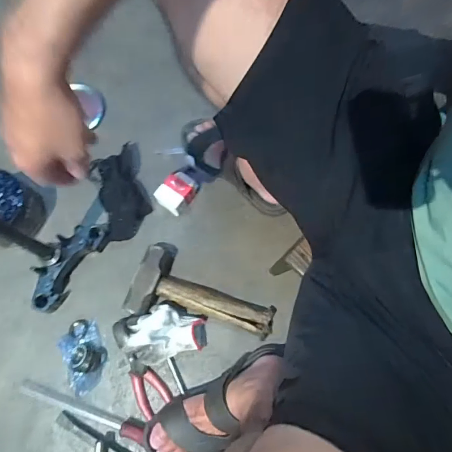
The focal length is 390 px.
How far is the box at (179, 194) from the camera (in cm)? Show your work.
Opposite edges: (190, 176), (163, 207)
Actual size parallel to the image plane ≈ 7.9 cm
Size in pixels = sqrt((190 - 163)^2 + (207 - 176)^2) = 41 px
Depth = focal length * actual size / size in pixels = 390 * 7.9 / 41 = 75.1 cm
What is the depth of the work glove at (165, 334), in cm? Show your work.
Opposite edges: (118, 347), (205, 318)
Actual size parallel to the image plane ≈ 15.8 cm
Size in pixels = sqrt((205 - 118)^2 + (347 - 318)^2) = 92 px
Depth = focal length * actual size / size in pixels = 390 * 15.8 / 92 = 67.0 cm
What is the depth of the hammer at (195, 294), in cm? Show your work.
Opposite edges: (132, 280), (276, 309)
Actual size parallel to the image plane ≈ 26.3 cm
Size in pixels = sqrt((276 - 132)^2 + (309 - 280)^2) = 147 px
Depth = focal length * actual size / size in pixels = 390 * 26.3 / 147 = 69.8 cm
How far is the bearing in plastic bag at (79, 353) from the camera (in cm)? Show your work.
Opposite edges: (74, 321), (92, 389)
Actual size parallel to the image plane ≈ 12.3 cm
Size in pixels = sqrt((92 - 74)^2 + (389 - 321)^2) = 70 px
Depth = focal length * actual size / size in pixels = 390 * 12.3 / 70 = 68.5 cm
